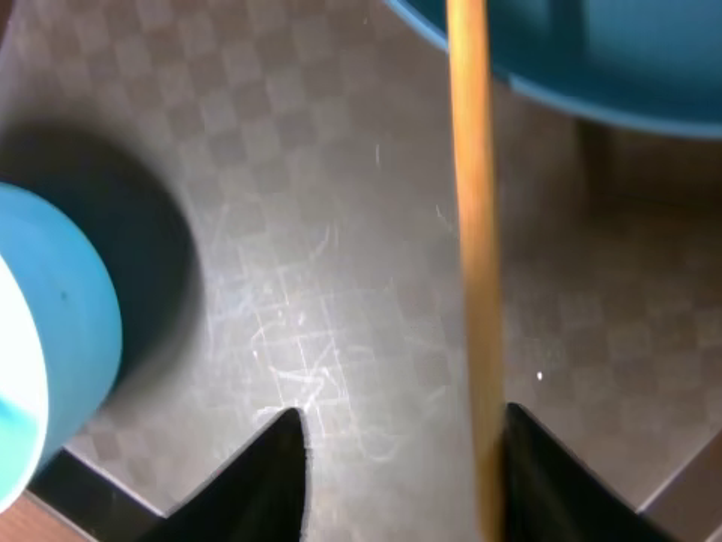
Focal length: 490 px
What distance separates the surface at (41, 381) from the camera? around 143 mm
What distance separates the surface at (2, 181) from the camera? around 192 mm
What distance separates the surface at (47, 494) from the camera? around 203 mm
